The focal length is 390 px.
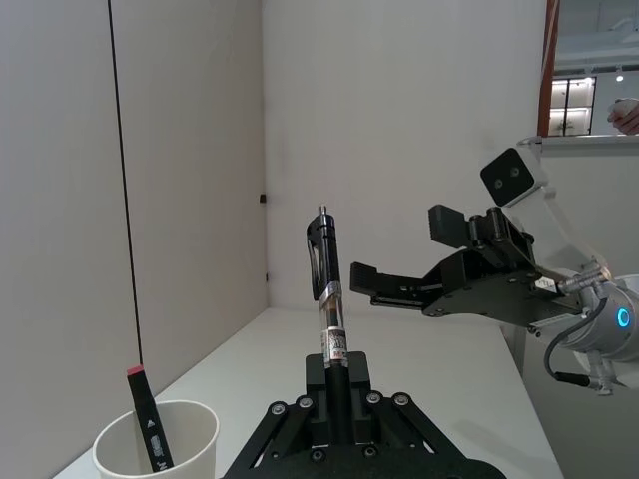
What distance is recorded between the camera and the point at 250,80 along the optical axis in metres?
0.765

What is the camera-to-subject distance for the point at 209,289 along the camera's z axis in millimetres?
669

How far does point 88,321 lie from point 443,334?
2.002 feet

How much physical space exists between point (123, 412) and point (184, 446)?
8.26 inches

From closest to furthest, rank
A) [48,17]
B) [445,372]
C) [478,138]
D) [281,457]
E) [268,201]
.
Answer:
[281,457] < [48,17] < [445,372] < [478,138] < [268,201]

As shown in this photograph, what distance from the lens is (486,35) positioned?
0.701 m

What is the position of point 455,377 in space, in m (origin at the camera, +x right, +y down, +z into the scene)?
(0.209, 0.224, 0.610)

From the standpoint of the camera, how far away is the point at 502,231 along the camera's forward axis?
0.199 m

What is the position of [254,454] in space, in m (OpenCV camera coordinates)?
(-0.024, 0.079, 0.141)

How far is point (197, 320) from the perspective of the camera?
0.641 m

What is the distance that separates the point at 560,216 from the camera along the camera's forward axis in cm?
32.5

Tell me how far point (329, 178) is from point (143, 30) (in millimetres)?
431

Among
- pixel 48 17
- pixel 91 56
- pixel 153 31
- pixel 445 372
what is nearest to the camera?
pixel 48 17

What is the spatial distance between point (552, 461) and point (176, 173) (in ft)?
1.952

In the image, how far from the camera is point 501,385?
1.934 ft

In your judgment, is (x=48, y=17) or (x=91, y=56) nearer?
(x=48, y=17)

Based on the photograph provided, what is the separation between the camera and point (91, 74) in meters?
0.420

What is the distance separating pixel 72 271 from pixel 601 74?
124.41 inches

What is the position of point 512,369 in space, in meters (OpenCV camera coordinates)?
(0.310, 0.220, 0.633)

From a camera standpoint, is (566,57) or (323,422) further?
(566,57)

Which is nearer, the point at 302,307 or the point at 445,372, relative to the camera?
the point at 445,372

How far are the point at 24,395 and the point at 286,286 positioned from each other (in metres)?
0.556

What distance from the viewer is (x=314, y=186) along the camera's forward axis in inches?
32.59
